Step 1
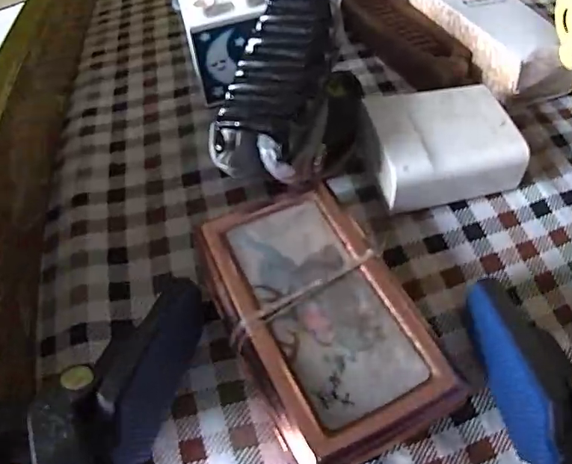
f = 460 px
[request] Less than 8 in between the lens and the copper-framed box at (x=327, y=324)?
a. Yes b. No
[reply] a
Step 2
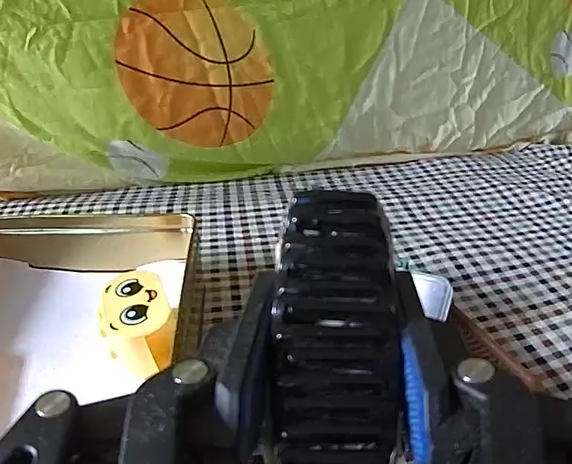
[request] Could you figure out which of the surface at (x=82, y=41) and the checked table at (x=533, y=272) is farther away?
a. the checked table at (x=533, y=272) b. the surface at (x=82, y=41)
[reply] b
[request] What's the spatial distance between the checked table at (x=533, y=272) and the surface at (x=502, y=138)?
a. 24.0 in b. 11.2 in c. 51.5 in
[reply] b
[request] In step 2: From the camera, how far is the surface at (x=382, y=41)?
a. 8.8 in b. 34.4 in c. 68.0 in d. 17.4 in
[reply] d
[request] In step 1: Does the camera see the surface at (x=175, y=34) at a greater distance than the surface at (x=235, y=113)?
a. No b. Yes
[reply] b
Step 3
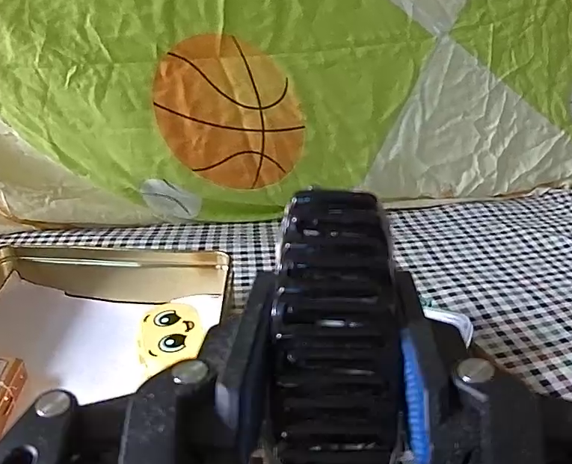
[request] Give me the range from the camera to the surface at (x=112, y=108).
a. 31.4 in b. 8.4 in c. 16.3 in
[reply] c
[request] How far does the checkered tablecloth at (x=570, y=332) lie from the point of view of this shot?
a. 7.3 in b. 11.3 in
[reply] b
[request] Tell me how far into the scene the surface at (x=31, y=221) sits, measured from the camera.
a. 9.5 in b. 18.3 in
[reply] b
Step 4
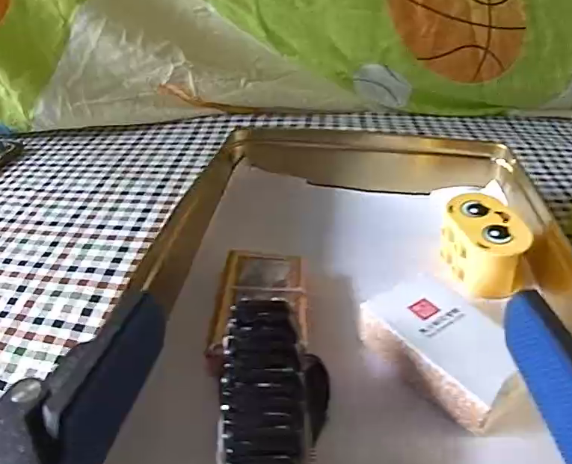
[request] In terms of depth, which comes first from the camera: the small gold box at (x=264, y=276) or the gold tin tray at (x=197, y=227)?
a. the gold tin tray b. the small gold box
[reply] b
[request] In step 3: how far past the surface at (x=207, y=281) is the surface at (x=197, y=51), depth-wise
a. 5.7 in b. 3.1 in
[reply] b
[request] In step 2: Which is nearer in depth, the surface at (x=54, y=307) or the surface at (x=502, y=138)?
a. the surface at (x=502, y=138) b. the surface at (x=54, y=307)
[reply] b
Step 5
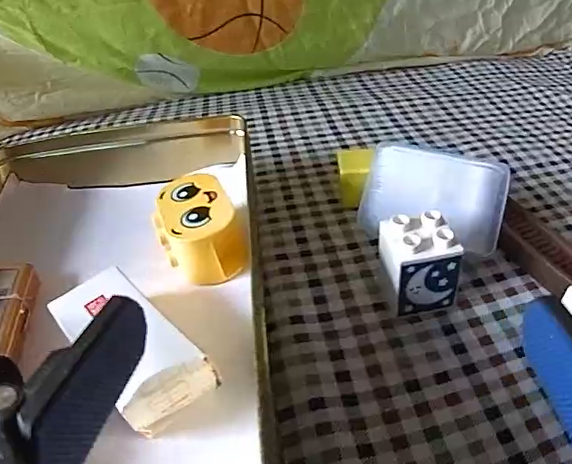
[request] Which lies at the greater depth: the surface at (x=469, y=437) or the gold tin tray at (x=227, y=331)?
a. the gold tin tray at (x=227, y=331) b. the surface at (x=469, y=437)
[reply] a
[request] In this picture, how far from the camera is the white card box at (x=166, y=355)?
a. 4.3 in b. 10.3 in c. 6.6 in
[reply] c
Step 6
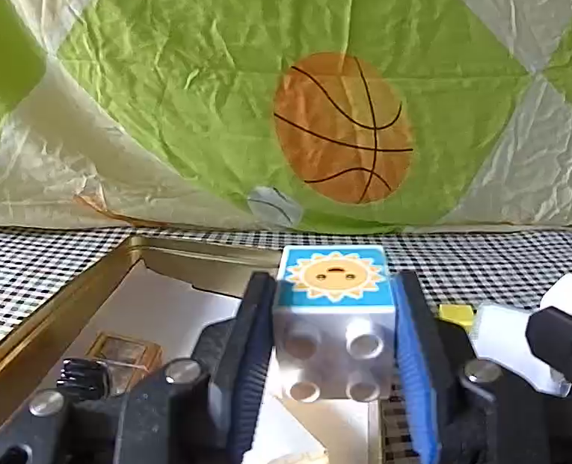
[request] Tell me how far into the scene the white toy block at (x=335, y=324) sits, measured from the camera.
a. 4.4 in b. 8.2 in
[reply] a
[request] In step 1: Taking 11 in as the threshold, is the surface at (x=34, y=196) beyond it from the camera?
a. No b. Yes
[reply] a
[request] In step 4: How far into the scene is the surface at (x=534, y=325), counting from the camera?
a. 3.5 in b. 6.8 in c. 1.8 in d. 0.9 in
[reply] a
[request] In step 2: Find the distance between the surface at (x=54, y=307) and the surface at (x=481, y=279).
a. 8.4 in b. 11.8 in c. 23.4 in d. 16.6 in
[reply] b
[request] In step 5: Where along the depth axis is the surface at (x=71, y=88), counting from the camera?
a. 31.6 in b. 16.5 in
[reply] b
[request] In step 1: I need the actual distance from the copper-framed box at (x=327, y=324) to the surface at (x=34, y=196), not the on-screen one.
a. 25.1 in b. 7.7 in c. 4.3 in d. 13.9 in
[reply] c
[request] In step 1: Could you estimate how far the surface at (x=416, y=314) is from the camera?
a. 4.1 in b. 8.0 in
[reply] a
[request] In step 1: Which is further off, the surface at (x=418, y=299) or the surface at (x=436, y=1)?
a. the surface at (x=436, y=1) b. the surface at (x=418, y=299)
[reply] a
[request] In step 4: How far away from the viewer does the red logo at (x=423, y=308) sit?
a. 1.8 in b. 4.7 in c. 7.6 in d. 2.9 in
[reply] c
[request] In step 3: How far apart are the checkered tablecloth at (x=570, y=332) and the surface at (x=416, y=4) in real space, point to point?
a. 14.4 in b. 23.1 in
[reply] a
